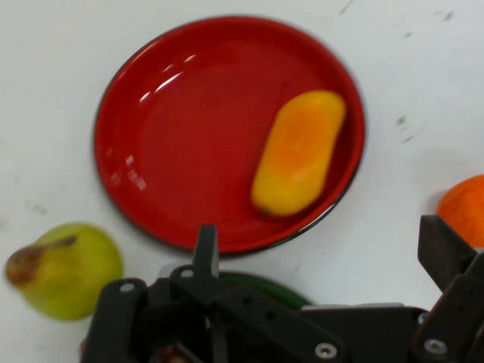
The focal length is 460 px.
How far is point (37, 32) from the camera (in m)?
0.529
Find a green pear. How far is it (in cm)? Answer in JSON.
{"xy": [64, 268], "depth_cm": 34.6}
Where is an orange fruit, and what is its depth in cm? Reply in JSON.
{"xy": [464, 209], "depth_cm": 34.9}
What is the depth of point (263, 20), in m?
0.437
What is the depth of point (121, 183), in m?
0.411
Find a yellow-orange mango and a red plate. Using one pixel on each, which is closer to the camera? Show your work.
Yellow-orange mango: at (299, 150), depth: about 36.7 cm
Red plate: at (181, 144), depth: about 43.5 cm
Depths: 36.7 < 43.5
Answer: yellow-orange mango
